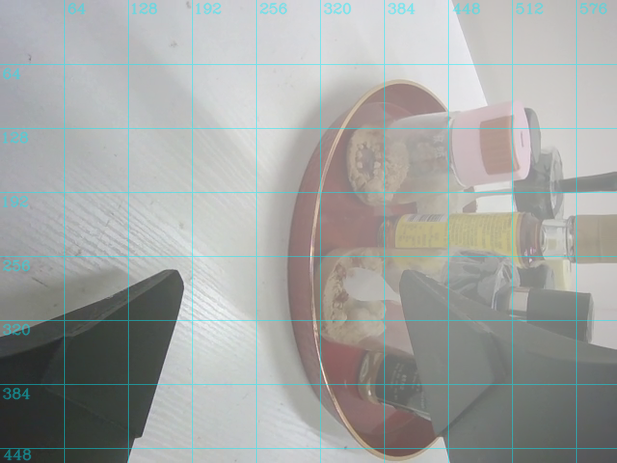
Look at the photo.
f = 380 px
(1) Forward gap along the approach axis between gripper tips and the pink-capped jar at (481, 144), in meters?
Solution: 0.093 m.
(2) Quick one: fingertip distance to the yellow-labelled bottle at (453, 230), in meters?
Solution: 0.154 m.
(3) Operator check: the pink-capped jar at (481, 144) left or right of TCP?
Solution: Right.
